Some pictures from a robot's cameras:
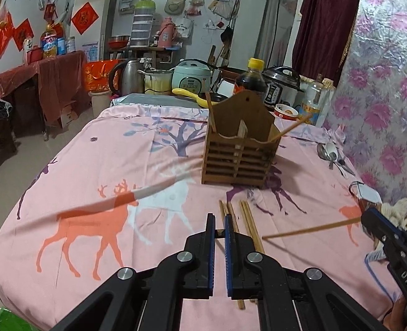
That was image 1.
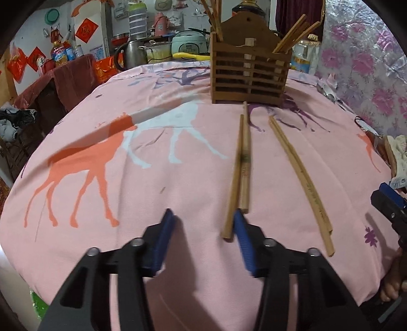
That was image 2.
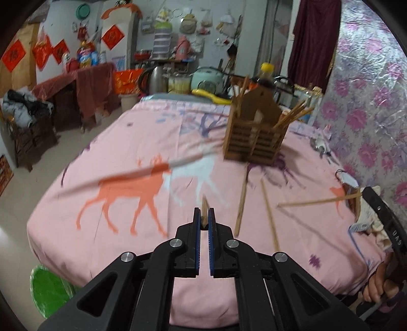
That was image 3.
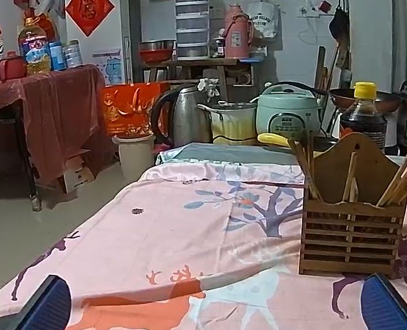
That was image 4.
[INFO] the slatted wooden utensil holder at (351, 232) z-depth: 0.462 m.
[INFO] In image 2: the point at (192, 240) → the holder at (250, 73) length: 0.270 m.
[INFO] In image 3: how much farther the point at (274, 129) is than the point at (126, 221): 0.112 m.
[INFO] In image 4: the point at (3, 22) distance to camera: 2.505 m.
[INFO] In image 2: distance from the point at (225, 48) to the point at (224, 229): 0.260 m.
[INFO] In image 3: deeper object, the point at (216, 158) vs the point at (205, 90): The point at (205, 90).
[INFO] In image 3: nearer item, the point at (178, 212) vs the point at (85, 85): The point at (178, 212).
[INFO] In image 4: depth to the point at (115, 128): 2.320 m.
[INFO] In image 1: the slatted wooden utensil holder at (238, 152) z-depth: 0.378 m.
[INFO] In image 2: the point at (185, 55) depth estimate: 0.639 m.
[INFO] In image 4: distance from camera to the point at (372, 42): 2.211 m.
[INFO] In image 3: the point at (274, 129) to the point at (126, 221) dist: 0.377 m.
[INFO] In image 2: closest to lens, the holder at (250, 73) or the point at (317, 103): The holder at (250, 73).
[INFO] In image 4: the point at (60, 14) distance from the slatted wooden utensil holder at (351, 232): 3.123 m.
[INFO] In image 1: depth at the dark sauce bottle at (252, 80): 0.371 m.
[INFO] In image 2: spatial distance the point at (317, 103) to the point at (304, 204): 0.369 m.
